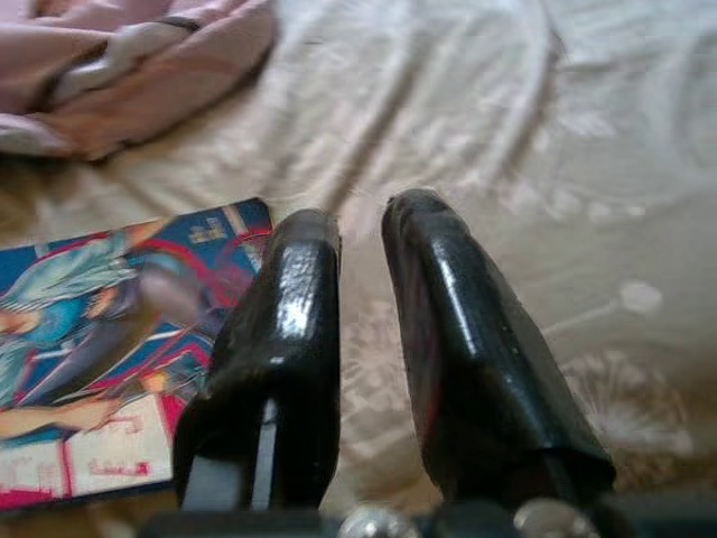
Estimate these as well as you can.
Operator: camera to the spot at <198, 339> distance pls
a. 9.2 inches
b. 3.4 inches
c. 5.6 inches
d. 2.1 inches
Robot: a
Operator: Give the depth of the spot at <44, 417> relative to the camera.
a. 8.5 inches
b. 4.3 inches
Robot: a
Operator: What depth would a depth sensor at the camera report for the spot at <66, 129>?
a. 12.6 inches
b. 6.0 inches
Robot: a
